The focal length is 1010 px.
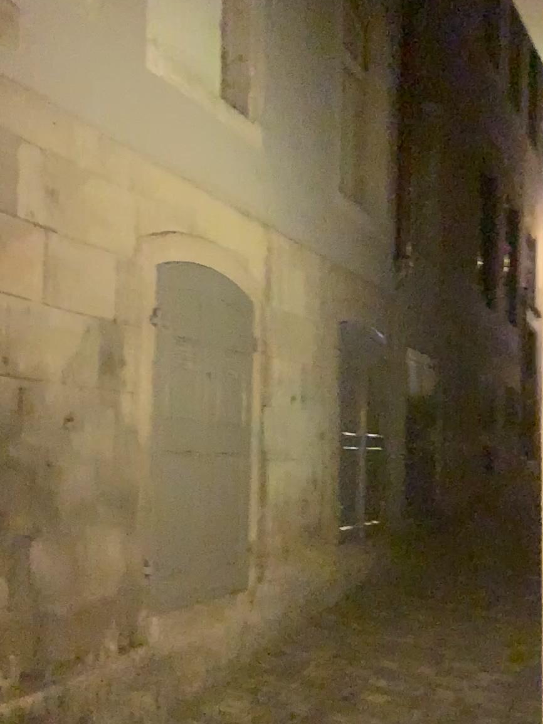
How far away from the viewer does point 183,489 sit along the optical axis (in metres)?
4.97

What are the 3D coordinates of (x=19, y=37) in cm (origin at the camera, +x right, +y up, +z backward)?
(-94, 121, -382)

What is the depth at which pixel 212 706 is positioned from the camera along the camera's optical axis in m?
4.93

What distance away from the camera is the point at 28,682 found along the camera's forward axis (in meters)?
3.79

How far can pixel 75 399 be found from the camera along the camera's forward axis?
4.13m

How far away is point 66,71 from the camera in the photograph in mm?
4136

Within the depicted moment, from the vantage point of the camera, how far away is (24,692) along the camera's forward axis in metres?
3.76

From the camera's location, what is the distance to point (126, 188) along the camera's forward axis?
4549 mm

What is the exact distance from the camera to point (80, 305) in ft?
13.7

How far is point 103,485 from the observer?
14.2ft
